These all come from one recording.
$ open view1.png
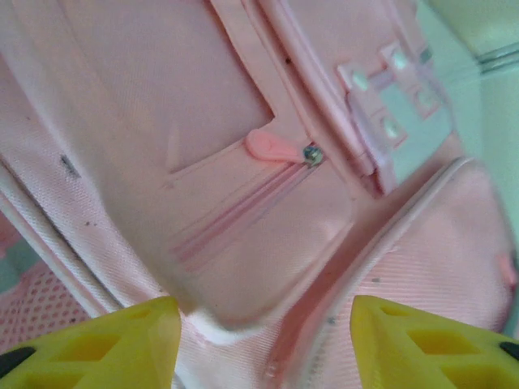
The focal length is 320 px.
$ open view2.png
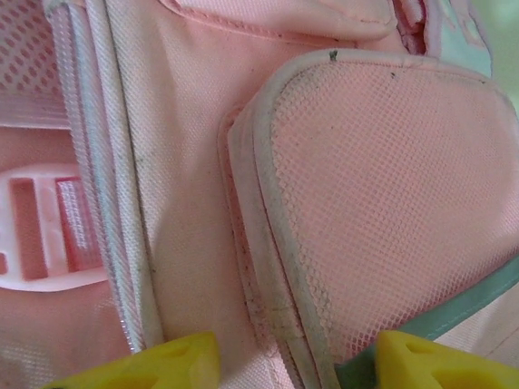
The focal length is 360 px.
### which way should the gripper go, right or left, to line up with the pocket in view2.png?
Right

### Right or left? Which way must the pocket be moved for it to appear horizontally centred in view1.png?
Left

